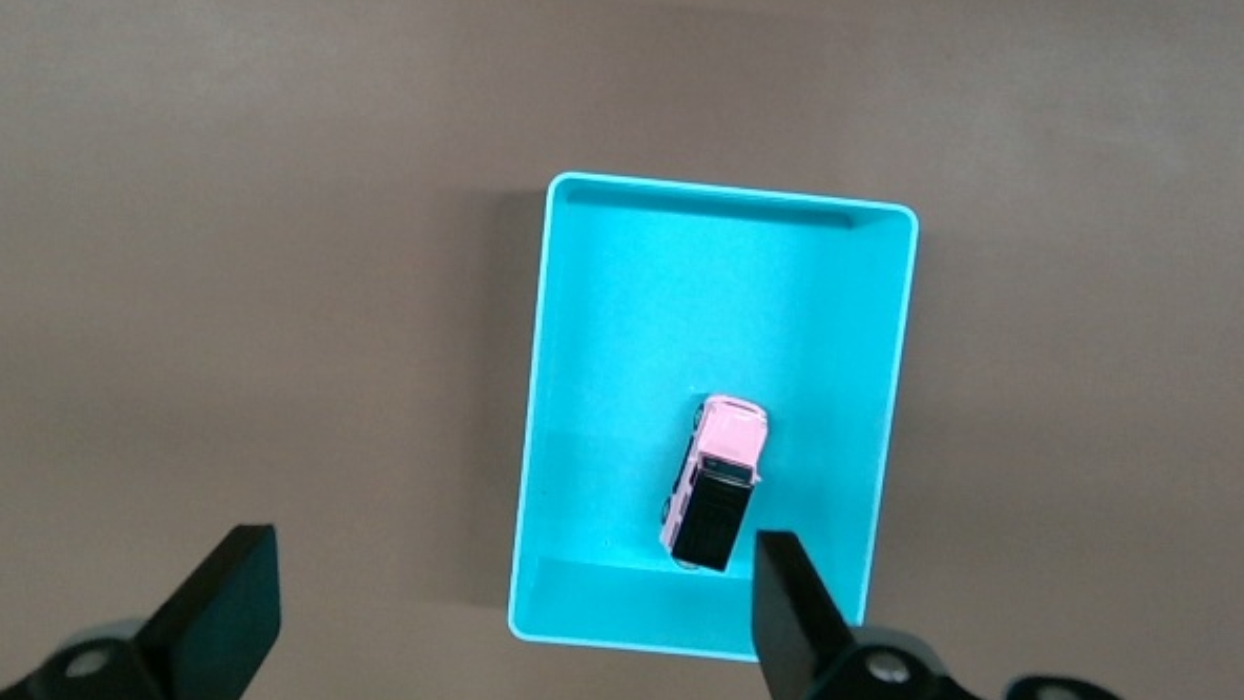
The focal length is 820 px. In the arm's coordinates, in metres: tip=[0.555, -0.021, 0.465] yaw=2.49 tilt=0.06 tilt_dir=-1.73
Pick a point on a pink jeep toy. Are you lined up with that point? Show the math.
Pink jeep toy: pixel (719, 476)
Going straight down, the gripper lands at: (574, 291)
Gap right in the picture ≈ 0.104 m
Gap up in the picture ≈ -0.130 m
Picture right, in the arm's axes = (cos(yaw), sin(yaw)) = (cos(2.49), sin(2.49)) = (-0.795, 0.606)
Picture up, in the arm's axes = (-sin(yaw), cos(yaw)) = (-0.606, -0.795)
Move = gap right × picture right + gap up × picture up = 0.104 × (-0.795, 0.606) + (-0.130) × (-0.606, -0.795) = (-0.004, 0.166) m
Target = tip + move = (0.555, -0.021) + (-0.004, 0.166) = (0.551, 0.145) m
Length of the move = √((-0.004)² + 0.166²) = 0.166 m
Lined up (within 0.02 m)? 0.166 ≥ 0.02, so no
